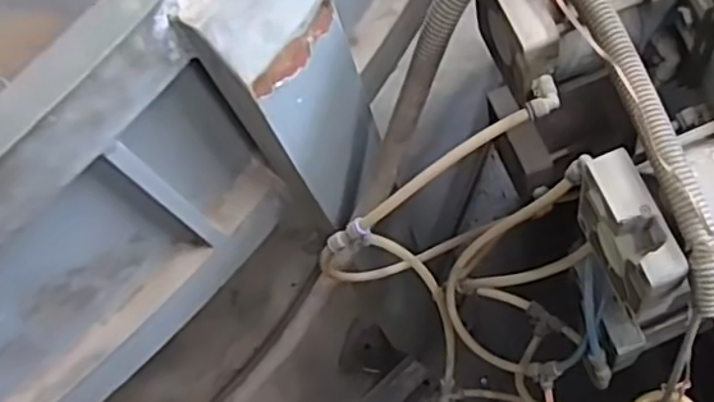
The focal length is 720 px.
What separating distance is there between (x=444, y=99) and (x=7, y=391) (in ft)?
4.103

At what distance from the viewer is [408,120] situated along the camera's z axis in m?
0.833

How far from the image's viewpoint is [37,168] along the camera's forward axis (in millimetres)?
678

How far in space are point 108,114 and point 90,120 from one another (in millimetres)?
16

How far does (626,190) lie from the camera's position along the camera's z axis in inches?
24.29

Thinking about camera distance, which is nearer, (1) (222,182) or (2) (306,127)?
(2) (306,127)

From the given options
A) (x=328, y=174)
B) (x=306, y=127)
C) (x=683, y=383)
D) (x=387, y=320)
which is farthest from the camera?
(x=387, y=320)

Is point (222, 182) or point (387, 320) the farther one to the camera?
point (387, 320)

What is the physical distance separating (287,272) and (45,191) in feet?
3.812

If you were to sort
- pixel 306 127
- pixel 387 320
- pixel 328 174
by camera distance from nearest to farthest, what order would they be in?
pixel 306 127 < pixel 328 174 < pixel 387 320

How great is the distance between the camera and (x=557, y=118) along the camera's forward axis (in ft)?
2.951

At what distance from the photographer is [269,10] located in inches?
29.17

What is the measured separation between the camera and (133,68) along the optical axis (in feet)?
2.310

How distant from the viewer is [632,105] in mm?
621

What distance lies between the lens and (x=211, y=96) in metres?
0.859

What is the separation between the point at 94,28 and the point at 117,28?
0.016 metres

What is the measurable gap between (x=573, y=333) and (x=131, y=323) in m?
0.522

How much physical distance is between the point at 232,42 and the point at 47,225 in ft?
0.819

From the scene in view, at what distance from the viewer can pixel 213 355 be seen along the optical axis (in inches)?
70.84

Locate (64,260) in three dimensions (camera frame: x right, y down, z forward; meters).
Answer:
(-0.281, 0.067, 0.825)

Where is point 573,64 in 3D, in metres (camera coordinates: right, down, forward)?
(0.222, -0.139, 0.733)

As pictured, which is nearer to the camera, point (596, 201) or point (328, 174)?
point (596, 201)

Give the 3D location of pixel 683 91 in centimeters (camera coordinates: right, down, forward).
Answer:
(37.0, -12.8, 78.4)
